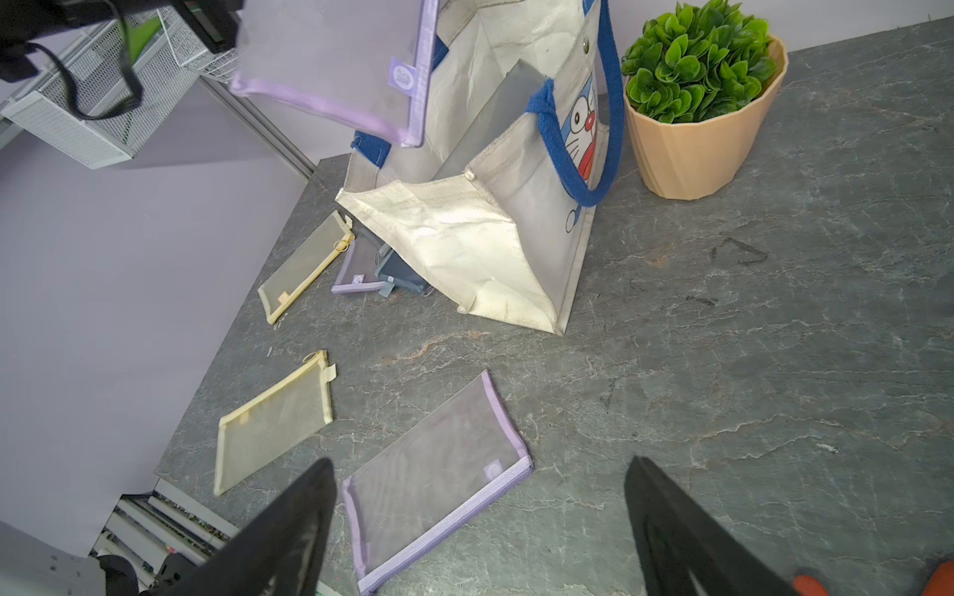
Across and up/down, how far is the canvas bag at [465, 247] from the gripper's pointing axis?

16 millimetres to the left; 28 millimetres down

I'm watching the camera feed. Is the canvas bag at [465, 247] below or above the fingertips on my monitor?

above

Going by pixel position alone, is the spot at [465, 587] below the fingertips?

yes

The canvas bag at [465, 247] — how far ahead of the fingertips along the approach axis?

259 millimetres

